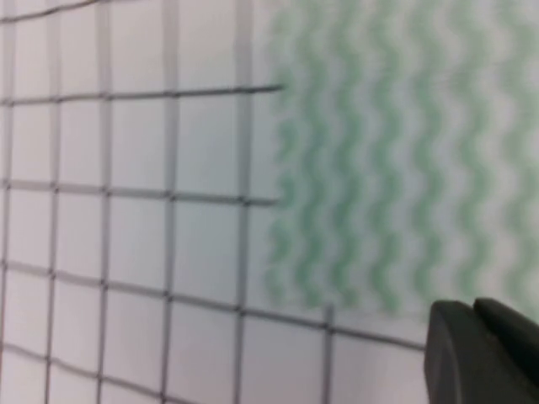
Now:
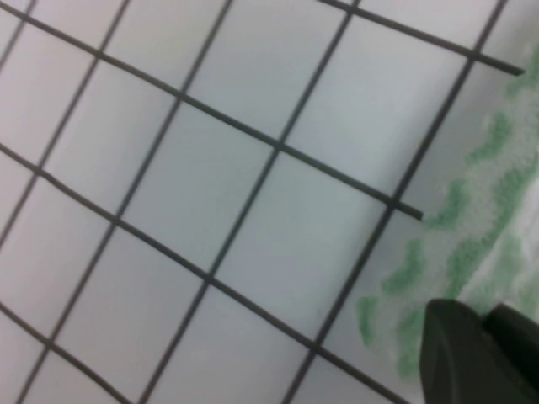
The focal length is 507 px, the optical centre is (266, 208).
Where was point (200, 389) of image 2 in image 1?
[219, 364]
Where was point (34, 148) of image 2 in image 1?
[58, 245]
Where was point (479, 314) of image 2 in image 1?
on the gripper
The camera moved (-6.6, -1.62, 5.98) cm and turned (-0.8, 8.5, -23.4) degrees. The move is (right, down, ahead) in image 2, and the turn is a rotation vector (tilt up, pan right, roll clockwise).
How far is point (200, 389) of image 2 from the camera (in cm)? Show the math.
Match in image 1: (219, 364)
Lens distortion: small
Corrected for the turn = (219, 364) rotated by (0.8, -8.5, 23.4) degrees = (85, 314)
Shift in x = 85 - 200 = -115 px
Pixels from centre = 85 - 266 = -181 px
Depth = (focal length · move right - pixels from centre · move ahead) / shift = (507 · (-6.6) - (-181) · 5.98) / (-115) = (-3346.2 - (-1082.38)) / (-115) = -2263.82 / (-115) = 19.7 cm
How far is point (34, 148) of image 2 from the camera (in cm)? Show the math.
Match in image 1: (58, 245)
Lens distortion: small
Corrected for the turn = (58, 245) rotated by (0.8, -8.5, 23.4) degrees = (-30, 132)
Shift in x = -30 - 34 = -64 px
Pixels from centre = -30 - 266 = -296 px
Depth = (focal length · move right - pixels from centre · move ahead) / shift = (507 · (-6.6) - (-296) · 5.98) / (-64) = (-3346.2 - (-1770.08)) / (-64) = -1576.12 / (-64) = 24.6 cm
